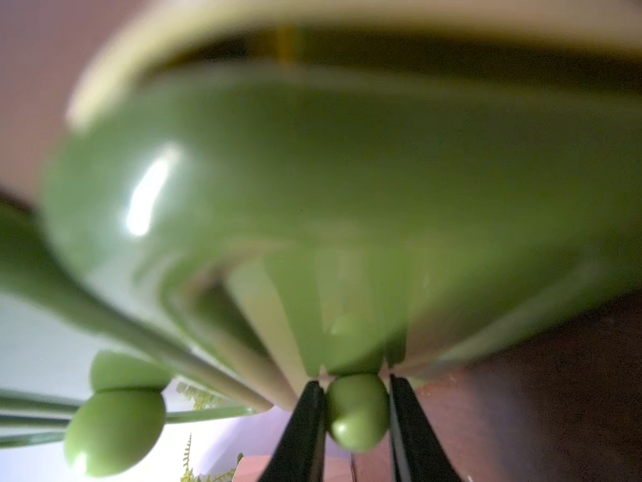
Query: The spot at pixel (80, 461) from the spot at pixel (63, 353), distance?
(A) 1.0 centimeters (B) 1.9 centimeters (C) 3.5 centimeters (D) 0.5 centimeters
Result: (C) 3.5 centimeters
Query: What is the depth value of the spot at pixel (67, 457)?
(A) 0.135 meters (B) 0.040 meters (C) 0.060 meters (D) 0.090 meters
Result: (D) 0.090 meters
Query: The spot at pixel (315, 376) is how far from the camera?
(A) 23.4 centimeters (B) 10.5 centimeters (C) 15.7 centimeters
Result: (B) 10.5 centimeters
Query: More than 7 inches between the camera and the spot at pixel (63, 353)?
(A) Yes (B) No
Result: (B) No
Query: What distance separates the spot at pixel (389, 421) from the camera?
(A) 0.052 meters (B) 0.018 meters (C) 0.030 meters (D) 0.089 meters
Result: (D) 0.089 meters
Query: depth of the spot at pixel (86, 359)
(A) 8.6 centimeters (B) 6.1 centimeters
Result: (A) 8.6 centimeters
